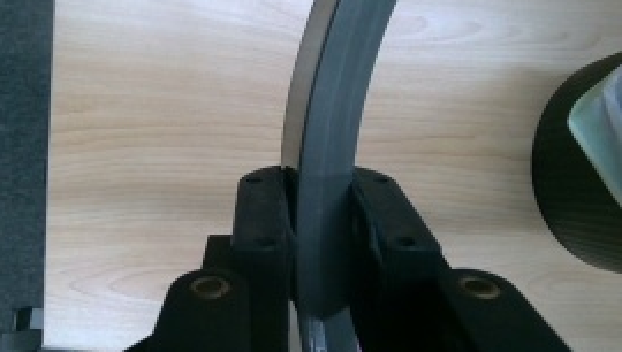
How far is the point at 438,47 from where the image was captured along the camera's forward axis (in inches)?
18.13

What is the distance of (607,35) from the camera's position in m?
0.518

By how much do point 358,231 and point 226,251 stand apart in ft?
0.079

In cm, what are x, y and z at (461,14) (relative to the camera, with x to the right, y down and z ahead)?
(13.5, -14.7, 47.0)

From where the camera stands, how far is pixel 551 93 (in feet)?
1.619

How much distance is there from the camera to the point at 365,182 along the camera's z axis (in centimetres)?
9.8

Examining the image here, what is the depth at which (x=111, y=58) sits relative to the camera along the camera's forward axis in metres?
0.373

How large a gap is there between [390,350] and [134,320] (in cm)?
32.0

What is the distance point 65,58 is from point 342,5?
13.26 inches

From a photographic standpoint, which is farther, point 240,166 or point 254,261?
point 240,166

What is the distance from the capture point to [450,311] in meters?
0.072

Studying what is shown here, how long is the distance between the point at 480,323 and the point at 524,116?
455mm

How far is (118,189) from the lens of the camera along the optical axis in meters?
0.364

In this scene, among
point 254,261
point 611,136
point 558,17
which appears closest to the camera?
point 254,261

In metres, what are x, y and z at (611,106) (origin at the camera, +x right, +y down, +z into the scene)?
(0.205, -0.047, 0.364)

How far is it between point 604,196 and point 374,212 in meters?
0.384

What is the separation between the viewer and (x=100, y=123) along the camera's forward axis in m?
0.365

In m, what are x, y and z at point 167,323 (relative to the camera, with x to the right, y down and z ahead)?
(-0.019, 0.019, 0.064)

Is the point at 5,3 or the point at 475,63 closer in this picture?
the point at 475,63

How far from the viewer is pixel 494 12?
0.481 m

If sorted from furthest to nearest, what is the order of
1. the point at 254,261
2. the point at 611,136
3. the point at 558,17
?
1. the point at 558,17
2. the point at 611,136
3. the point at 254,261

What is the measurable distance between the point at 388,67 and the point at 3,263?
92.6cm
